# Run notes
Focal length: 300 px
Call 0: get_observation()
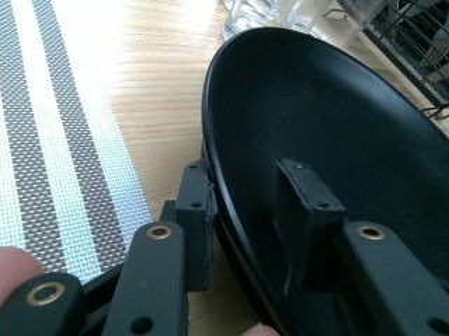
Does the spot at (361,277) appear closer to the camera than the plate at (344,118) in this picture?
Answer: yes
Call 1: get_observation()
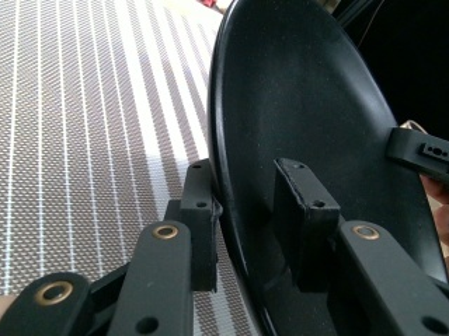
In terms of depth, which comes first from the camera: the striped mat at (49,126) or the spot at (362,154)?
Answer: the striped mat at (49,126)
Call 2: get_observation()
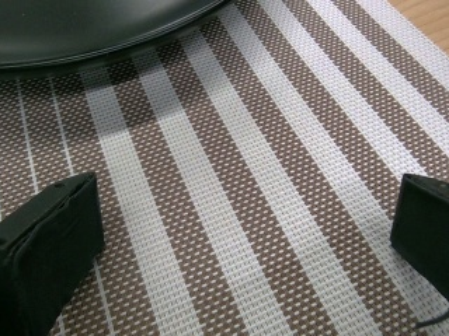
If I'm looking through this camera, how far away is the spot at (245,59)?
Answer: 13.2cm
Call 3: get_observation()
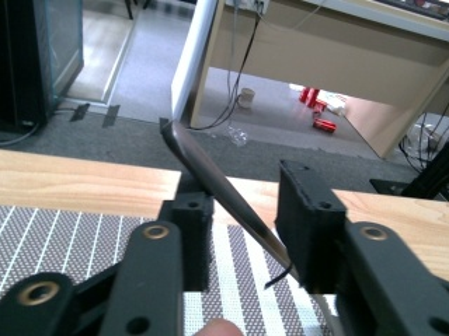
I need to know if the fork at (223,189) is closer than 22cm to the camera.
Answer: yes
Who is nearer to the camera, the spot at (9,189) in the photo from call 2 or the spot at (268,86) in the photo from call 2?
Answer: the spot at (9,189) in the photo from call 2
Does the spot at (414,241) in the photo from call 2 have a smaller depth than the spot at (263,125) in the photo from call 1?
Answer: yes
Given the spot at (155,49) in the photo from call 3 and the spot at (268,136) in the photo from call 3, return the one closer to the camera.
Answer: the spot at (268,136) in the photo from call 3
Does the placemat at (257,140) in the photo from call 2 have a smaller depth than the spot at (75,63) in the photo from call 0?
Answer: yes
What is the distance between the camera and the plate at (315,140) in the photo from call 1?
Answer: 18.1cm
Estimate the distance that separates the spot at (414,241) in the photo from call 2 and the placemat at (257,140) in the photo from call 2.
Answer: 5.8cm
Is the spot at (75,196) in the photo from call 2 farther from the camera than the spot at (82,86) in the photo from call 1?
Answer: no
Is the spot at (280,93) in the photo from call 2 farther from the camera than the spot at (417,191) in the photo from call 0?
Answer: no
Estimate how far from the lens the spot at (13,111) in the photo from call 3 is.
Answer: 96.9cm
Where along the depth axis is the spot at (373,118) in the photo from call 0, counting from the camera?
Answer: 22.2cm
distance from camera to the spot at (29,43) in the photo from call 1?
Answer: 19.2cm
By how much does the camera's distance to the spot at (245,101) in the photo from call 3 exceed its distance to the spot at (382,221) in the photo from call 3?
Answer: 161.5cm
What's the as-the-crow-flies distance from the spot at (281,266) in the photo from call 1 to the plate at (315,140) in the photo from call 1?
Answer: 10.2cm
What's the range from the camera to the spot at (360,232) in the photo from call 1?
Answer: 7.1cm
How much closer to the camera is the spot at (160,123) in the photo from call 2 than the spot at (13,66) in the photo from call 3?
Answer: 78.1cm
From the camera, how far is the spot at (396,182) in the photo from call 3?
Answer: 160.2cm
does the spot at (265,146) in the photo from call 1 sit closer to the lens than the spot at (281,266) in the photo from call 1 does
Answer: no
